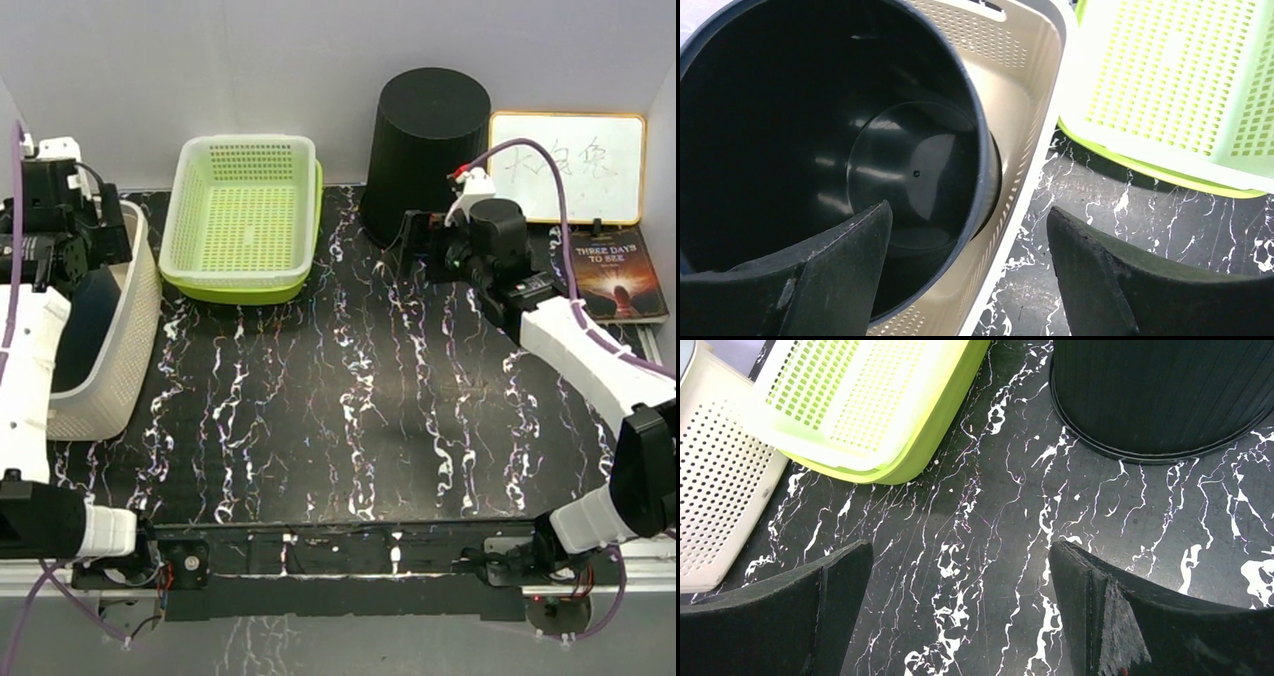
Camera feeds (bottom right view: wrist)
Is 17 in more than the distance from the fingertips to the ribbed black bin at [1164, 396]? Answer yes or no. Yes.
